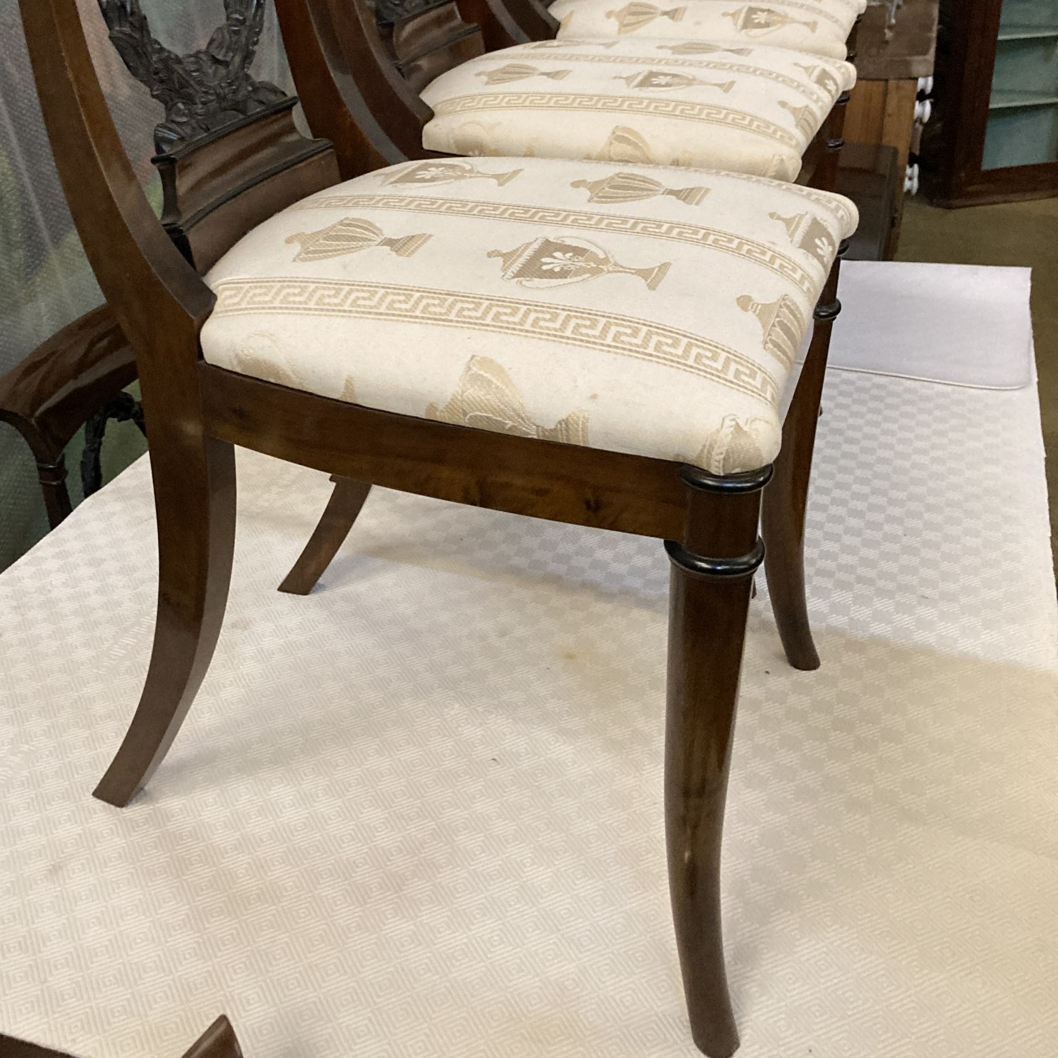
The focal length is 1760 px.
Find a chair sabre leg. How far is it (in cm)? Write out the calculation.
Position in the image: (706, 735)
Edges: (701, 1050), (716, 476)
Span in pixels = sqrt((716 - 701)**2 + (1050 - 476)**2) = 574 px
True span ~ 35.4 cm
Depth = focal length * true span / span in pixels = 1760 * 35.4 / 574 = 108.5 cm
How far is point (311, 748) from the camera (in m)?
1.416
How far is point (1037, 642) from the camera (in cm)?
154.1
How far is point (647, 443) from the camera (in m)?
1.042
